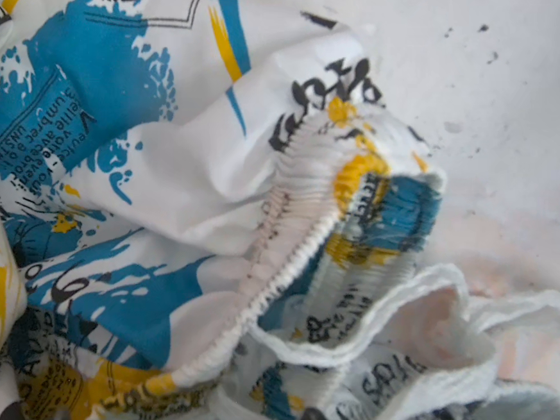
From the camera's point of view, is point (x=532, y=183) or point (x=335, y=193) farther away?
point (x=532, y=183)
From the camera, how far is point (x=66, y=40)? In inches, please. Leave out the unit.
5.7
Give the depth of point (x=516, y=263) relative to the camera. In inches, please. Leave out the unit.
6.3
